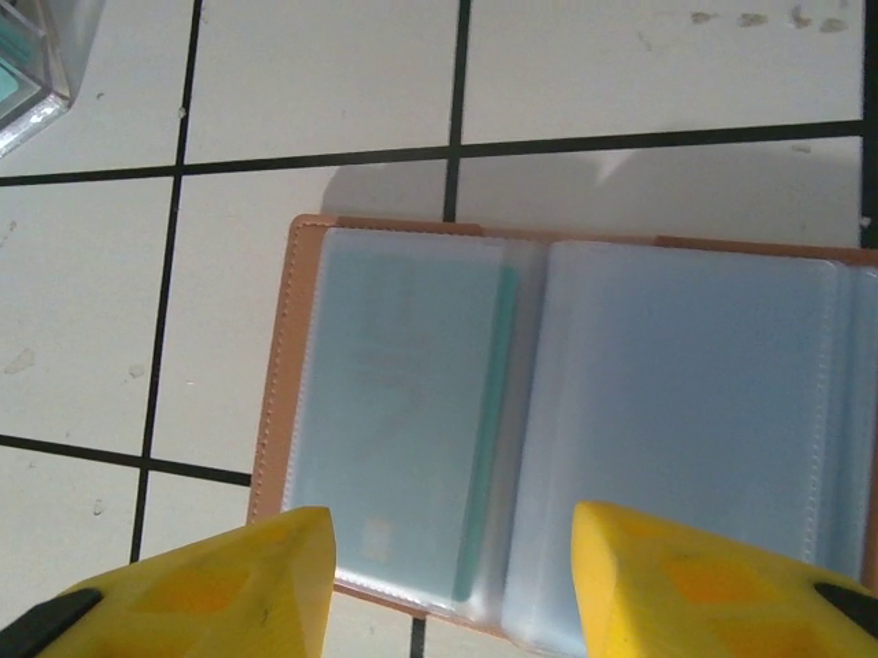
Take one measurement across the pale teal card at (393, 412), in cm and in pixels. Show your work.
Real span ≈ 5.5 cm
Opposite edges: (300, 399), (496, 427)
Span in pixels = sqrt((496 - 300)^2 + (427 - 399)^2) = 198 px
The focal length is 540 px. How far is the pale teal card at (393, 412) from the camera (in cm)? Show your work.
Depth = focal length * real span / span in pixels = 540 * 5.5 / 198 = 15.0 cm
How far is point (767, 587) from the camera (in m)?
0.063
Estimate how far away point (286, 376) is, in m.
0.159
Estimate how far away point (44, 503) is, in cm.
19.1
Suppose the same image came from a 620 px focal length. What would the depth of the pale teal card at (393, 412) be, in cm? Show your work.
Depth = focal length * real span / span in pixels = 620 * 5.5 / 198 = 17.2 cm
